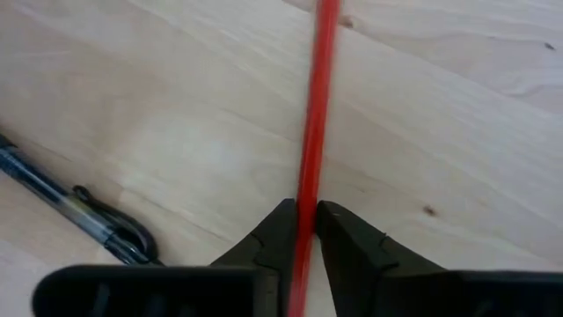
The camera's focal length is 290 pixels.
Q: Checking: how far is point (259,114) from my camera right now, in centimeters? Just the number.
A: 8.7
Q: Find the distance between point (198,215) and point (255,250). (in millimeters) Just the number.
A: 33
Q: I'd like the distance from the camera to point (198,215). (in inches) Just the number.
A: 3.5
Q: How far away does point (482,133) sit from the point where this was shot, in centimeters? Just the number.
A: 8.4
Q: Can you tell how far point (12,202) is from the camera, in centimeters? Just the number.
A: 9.3
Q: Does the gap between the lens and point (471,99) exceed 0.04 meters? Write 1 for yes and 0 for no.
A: 1
